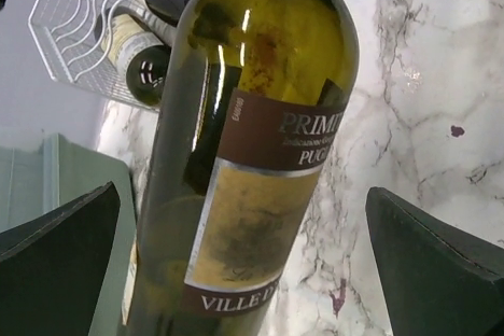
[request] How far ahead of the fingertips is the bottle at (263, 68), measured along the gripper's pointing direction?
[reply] 0.030 metres.
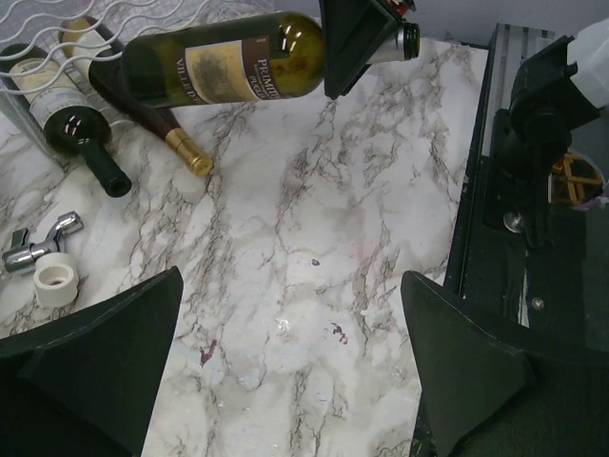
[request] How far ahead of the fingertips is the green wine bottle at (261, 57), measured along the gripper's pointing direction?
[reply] 0.242 metres.
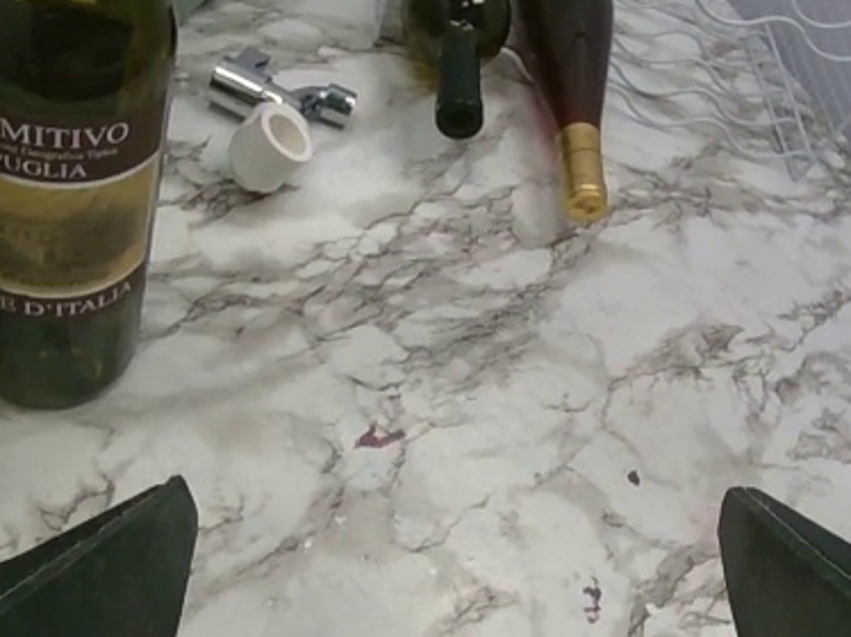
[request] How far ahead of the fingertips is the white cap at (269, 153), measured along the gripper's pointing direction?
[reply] 0.309 metres.
